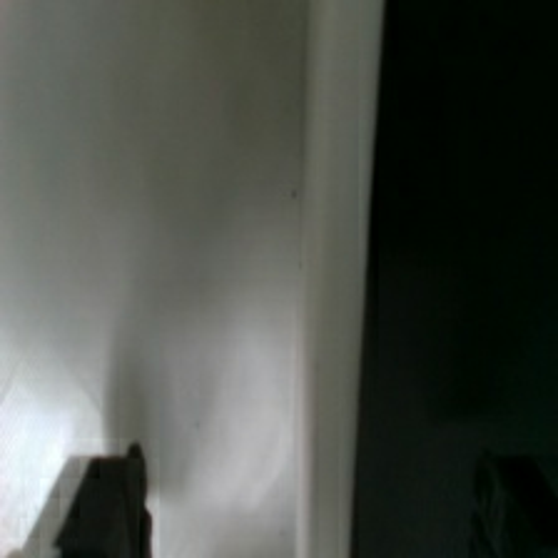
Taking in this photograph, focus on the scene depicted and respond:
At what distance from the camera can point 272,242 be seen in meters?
0.080

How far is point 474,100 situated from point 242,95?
4.6 cm

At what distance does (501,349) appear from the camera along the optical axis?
8.9 cm

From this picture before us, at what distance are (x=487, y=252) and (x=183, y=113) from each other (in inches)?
2.56

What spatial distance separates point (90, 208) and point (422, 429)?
77 millimetres

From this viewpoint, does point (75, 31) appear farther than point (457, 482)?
No

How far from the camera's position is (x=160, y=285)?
81mm

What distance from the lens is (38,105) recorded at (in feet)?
0.241

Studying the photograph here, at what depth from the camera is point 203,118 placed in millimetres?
75

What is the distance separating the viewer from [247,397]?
87 mm

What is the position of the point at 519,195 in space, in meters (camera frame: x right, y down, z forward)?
(0.049, -0.009, 0.082)

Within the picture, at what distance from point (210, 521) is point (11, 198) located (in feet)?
0.187

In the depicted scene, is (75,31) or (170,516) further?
(170,516)

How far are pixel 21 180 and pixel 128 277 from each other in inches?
0.87

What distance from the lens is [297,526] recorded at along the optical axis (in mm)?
95

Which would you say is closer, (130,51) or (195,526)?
(130,51)

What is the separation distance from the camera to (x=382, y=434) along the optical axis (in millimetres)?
93

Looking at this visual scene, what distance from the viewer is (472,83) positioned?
7.8cm

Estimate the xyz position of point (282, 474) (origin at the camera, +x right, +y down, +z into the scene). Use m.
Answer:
(0.000, 0.026, 0.091)

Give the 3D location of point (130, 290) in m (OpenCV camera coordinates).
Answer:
(-0.031, 0.002, 0.081)

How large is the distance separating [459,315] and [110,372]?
0.250 ft
